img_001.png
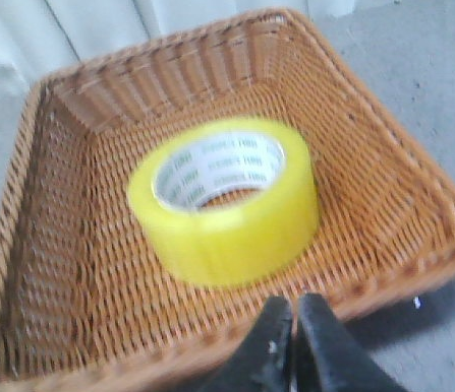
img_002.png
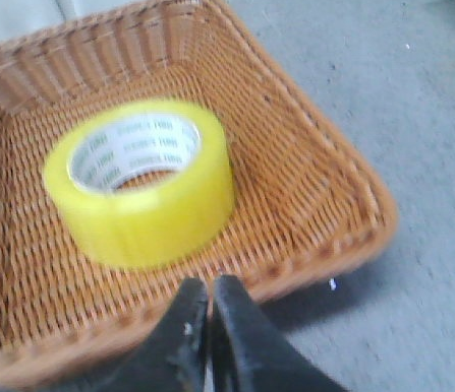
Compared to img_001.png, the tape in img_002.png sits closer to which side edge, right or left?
left

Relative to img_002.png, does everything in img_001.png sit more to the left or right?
right

